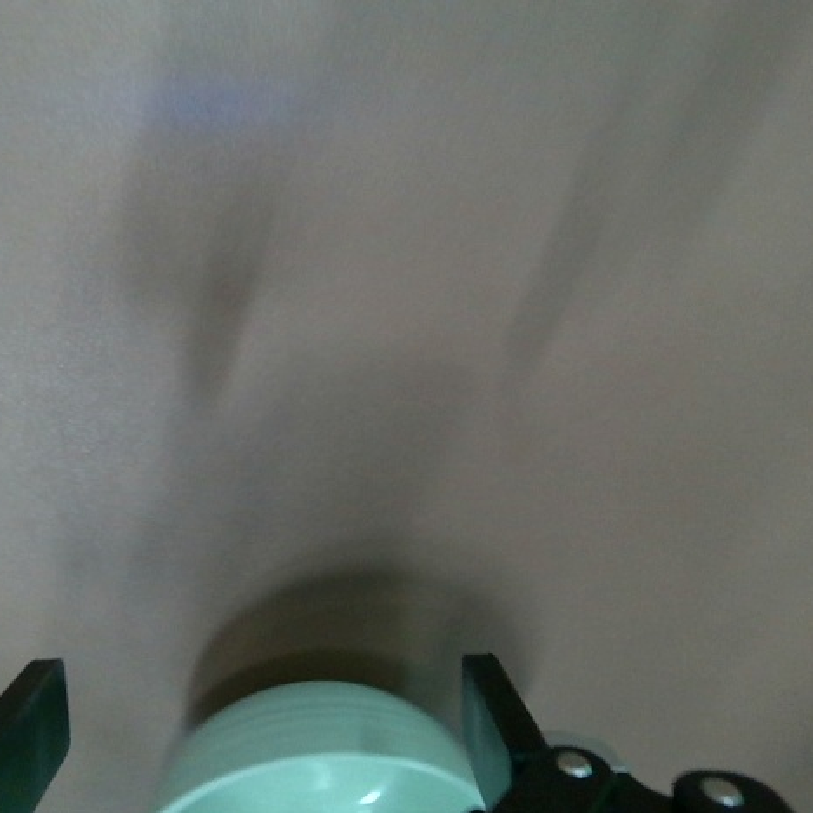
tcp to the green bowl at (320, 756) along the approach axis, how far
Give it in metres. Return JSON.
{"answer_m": 0.026}
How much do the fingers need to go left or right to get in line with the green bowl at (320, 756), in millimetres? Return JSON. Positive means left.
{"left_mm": -14}
